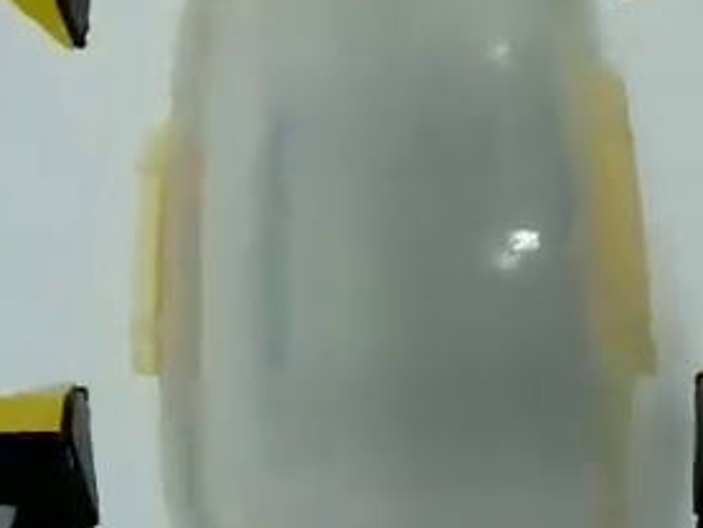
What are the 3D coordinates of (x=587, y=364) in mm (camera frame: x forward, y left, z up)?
(164, -76, -36)

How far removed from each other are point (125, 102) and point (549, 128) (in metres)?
0.18

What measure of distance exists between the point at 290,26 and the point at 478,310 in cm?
13.4

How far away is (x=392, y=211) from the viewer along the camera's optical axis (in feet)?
0.61

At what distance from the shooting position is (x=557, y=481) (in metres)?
0.16

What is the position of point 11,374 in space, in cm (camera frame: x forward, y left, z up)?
(24.0, 17.7, -6.8)

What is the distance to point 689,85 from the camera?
15.6cm

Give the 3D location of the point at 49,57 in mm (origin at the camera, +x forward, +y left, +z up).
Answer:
(248, 170, 103)

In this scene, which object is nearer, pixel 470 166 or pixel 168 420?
pixel 470 166

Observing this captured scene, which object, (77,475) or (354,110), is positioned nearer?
(77,475)

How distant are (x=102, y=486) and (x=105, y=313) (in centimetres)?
8.3

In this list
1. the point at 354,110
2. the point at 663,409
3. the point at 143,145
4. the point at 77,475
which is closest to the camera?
the point at 77,475

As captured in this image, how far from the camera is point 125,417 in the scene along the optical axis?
215 mm

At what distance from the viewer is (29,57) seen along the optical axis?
25.5 cm

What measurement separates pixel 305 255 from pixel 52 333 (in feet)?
0.46

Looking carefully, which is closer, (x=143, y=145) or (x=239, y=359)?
(x=239, y=359)

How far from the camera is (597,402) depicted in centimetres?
16.2

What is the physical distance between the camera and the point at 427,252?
182 millimetres

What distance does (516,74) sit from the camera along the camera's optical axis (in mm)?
176

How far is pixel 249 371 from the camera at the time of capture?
199 millimetres

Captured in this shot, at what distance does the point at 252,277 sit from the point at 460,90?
0.338ft

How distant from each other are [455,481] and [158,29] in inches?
8.97

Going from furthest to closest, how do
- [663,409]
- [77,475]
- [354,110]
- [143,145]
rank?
[143,145] → [354,110] → [663,409] → [77,475]
